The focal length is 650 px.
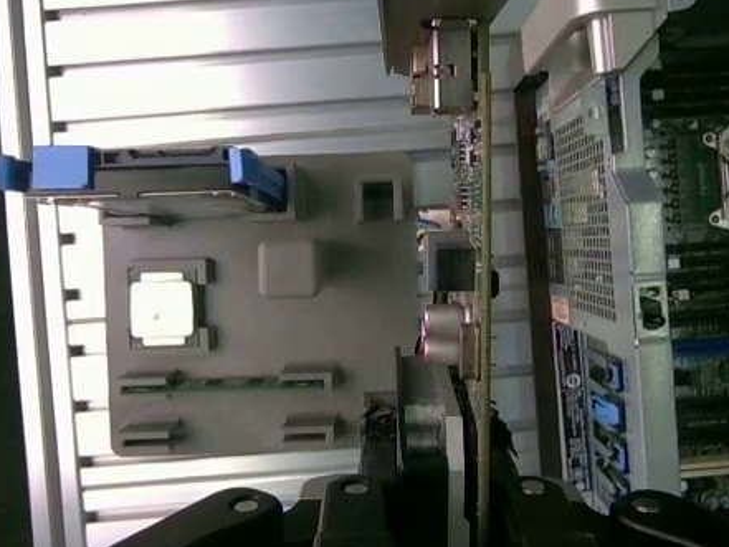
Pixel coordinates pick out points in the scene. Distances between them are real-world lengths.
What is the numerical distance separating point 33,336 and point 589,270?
1.251 feet

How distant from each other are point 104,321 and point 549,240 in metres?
0.314

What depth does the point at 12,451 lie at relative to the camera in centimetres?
134.7

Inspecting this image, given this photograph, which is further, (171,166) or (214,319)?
(214,319)

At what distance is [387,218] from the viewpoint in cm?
42.8

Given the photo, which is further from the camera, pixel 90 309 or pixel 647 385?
pixel 90 309

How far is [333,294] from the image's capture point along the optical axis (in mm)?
463

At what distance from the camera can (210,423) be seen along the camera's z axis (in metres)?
0.467

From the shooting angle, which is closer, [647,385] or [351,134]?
[647,385]

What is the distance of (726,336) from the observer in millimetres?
439

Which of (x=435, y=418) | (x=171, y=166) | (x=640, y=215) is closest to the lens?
(x=435, y=418)

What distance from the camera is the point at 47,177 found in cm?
30.8

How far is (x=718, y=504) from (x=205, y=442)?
360 mm

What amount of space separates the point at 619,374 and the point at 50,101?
420 mm

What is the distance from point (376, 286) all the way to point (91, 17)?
0.924 feet

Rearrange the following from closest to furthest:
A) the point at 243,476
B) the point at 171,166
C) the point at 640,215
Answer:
1. the point at 640,215
2. the point at 171,166
3. the point at 243,476

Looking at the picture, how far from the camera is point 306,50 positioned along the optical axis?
46.2cm

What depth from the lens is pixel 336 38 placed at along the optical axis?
460mm

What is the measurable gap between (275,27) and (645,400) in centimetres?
34.7

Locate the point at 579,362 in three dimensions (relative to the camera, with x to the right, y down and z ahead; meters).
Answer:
(0.149, 0.062, 0.447)

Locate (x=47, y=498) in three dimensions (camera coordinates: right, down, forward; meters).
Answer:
(-0.226, 0.161, 0.482)

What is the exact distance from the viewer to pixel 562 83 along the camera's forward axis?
38.2 centimetres

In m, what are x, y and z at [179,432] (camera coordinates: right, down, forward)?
(-0.129, 0.111, 0.468)
